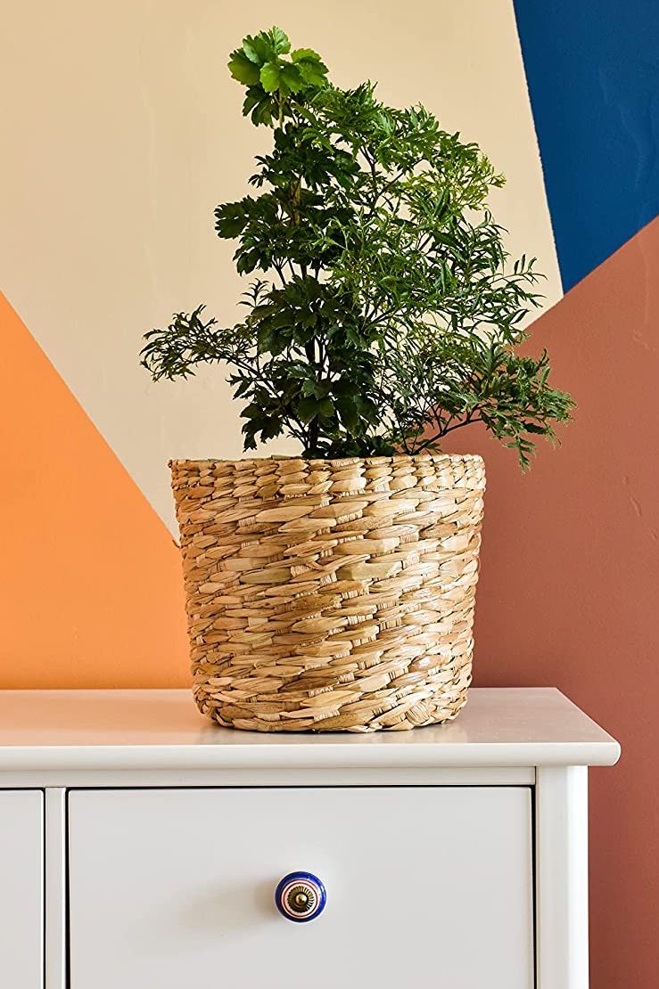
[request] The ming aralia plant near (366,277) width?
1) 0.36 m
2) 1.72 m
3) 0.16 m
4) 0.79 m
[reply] 1) 0.36 m
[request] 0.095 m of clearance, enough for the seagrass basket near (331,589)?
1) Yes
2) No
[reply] 2) No
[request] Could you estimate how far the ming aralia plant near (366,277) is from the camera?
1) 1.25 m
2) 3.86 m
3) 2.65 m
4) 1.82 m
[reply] 1) 1.25 m
